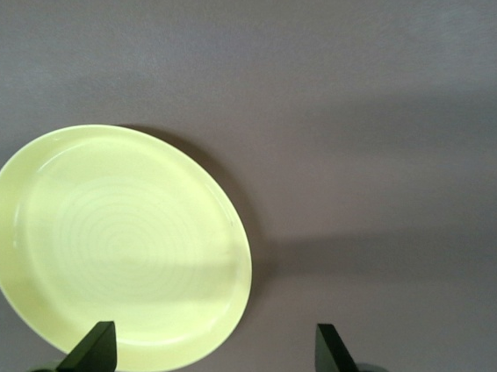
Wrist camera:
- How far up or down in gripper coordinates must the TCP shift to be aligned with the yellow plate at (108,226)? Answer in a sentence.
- In the tool frame, the vertical correction needed to align with the yellow plate at (108,226) is 0.038 meters up.
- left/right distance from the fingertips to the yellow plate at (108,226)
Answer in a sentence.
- Compared with the fingertips, the yellow plate sits off to the side by 0.082 meters left.
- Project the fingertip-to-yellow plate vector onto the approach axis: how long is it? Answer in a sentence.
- The yellow plate lies ahead of the gripper tips, along the gripper axis, by 0.079 meters.
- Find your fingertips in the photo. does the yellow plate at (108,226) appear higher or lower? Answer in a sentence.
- The yellow plate at (108,226) is higher in the photo.
